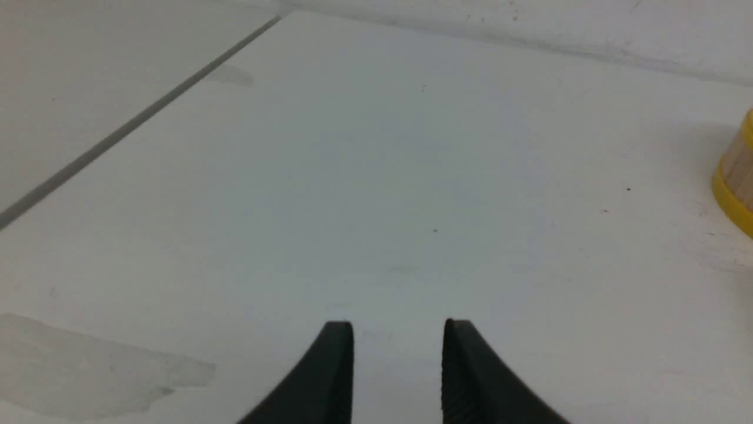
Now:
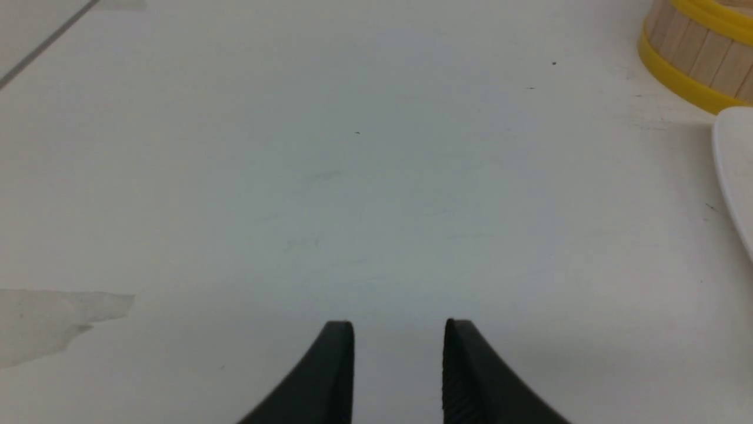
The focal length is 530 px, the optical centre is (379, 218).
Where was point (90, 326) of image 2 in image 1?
[173, 390]
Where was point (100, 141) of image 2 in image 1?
[199, 207]
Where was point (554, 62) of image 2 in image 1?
[628, 188]
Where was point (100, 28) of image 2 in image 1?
[208, 101]
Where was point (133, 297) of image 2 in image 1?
[214, 366]
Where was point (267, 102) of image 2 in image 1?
[352, 191]
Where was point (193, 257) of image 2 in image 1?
[273, 334]
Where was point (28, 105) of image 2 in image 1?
[138, 164]
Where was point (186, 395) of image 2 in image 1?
out of view
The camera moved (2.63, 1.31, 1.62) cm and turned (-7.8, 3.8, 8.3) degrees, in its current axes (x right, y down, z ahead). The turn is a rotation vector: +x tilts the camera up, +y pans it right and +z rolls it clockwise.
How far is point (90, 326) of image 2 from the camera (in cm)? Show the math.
Same point in image 1: (173, 390)
Lens distortion: small
With the camera's turn undone = (173, 390) rotated by (7.8, -3.8, -8.3) degrees = (162, 347)
Disparity in x = 162 - 90 = 72 px
Pixels from centre = 162 - 379 = -217 px
Depth = (focal length * move right - pixels from centre * move ahead) / disparity = (530 * 2.63 - (-217) * 1.62) / 72 = (1393.9 - (-351.54)) / 72 = 1745.44 / 72 = 24.2 cm
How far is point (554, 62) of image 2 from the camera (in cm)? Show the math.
Same point in image 1: (628, 188)
Lens distortion: small
With the camera's turn undone = (628, 188) rotated by (7.8, -3.8, -8.3) degrees = (579, 84)
Disparity in x = 579 - 554 = 25 px
Pixels from centre = 579 - 379 = 200 px
Depth = (focal length * move right - pixels from centre * move ahead) / disparity = (530 * 2.63 - 200 * 1.62) / 25 = (1393.9 - 324) / 25 = 1069.9 / 25 = 42.8 cm
